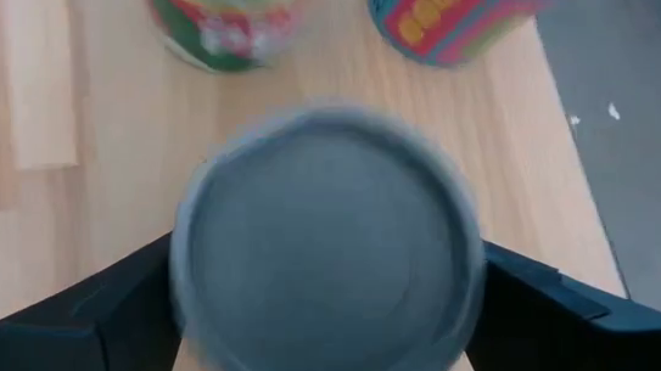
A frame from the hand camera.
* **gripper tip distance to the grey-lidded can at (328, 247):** 2.3 centimetres
